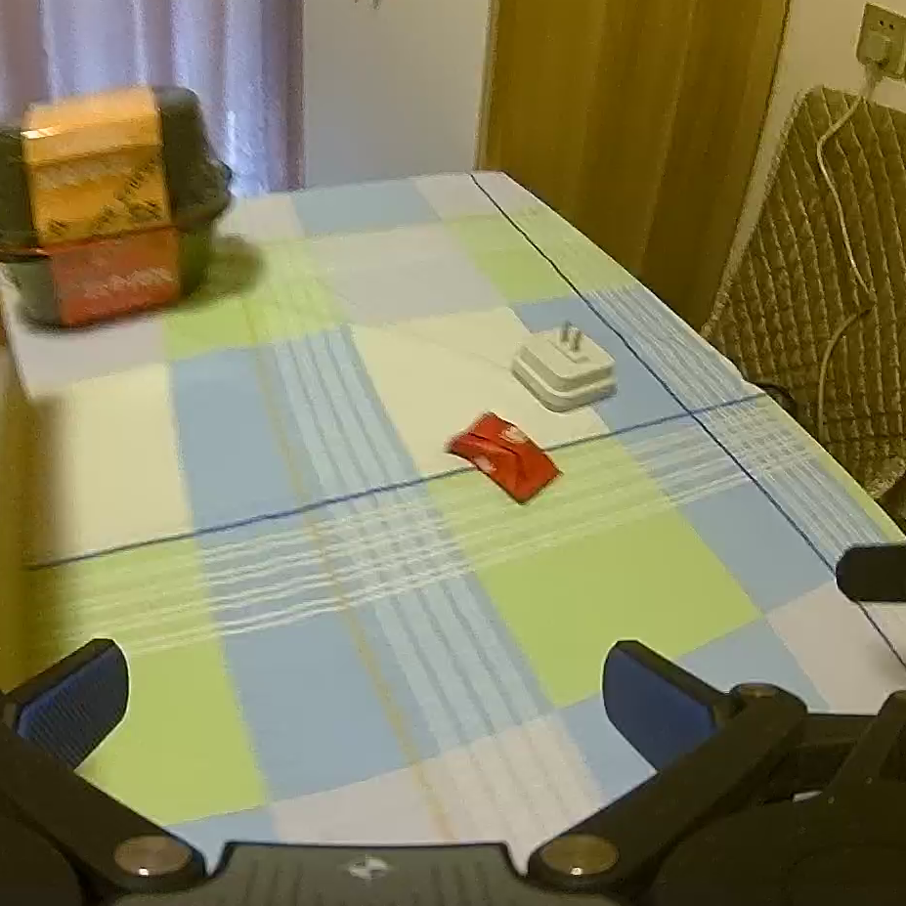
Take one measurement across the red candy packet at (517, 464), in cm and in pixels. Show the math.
True span ≈ 6.3 cm
Edges: (468, 429), (546, 485)
Span in pixels = √((546 − 468)² + (485 − 429)²) = 96 px
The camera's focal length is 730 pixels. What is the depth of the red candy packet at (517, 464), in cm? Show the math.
Depth = focal length × true span ÷ span in pixels = 730 × 6.3 ÷ 96 = 47.9 cm
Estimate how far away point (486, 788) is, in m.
0.310
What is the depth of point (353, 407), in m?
0.508
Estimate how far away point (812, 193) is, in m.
0.811
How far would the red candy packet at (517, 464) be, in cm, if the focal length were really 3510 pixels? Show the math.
Depth = focal length × true span ÷ span in pixels = 3510 × 6.3 ÷ 96 = 230.3 cm
